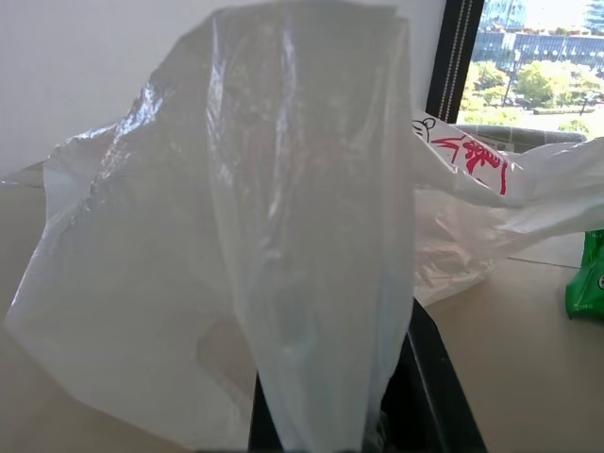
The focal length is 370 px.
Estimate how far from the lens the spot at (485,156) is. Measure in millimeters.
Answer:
199 mm
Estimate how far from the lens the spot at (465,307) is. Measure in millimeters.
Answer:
201 mm
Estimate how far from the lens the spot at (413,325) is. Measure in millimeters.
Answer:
70 mm
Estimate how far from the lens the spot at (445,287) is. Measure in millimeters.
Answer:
202 mm
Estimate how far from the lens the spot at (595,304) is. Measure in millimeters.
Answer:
195 mm
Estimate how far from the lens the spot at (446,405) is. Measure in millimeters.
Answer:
58 mm
